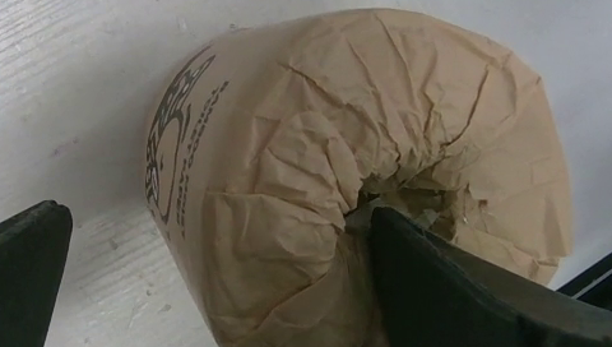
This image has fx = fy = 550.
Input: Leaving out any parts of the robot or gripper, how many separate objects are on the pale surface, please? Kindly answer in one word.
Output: One
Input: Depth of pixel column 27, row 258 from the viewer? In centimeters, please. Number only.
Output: 11.3
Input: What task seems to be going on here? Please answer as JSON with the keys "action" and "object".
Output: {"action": "grasping or releasing", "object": "roll wrapped in brown paper"}
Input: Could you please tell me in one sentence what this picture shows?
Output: A roll-shaped object wrapped in crinkled brown paper with dark printing on its side is on a pale surface, with dark gripper fingers around it, one of them at the hole in its middle.
